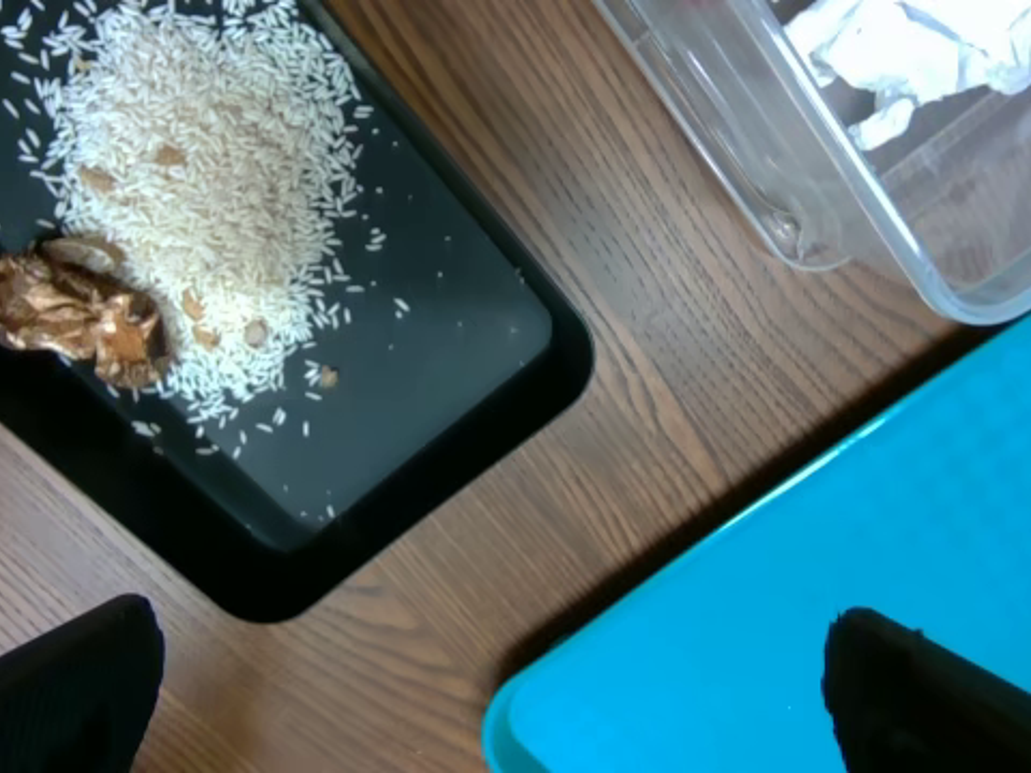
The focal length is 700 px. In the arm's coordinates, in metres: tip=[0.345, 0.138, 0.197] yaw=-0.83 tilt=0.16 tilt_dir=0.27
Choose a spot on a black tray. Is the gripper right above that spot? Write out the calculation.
Black tray: at (462, 374)
Going straight down, the gripper lands at: (461, 319)
Error right in the image ≈ 0.000 m
Error up in the image ≈ -0.025 m
Image right, in the arm's axes = (cos(yaw), sin(yaw)) = (cos(-0.83), sin(-0.83)) = (0.675, -0.738)
Image up, in the arm's axes = (-sin(yaw), cos(yaw)) = (0.738, 0.675)
Move = error right × image right + error up × image up = 0.000 × (0.675, -0.738) + (-0.025) × (0.738, 0.675) = (-0.018, -0.017) m
Goal = tip + move = (0.345, 0.138) + (-0.018, -0.017) = (0.327, 0.121) m
Length of the move = √((-0.018)² + (-0.017)²) = 0.025 m
Lined up (within 0.02 m)? 0.025 ≥ 0.02, so no
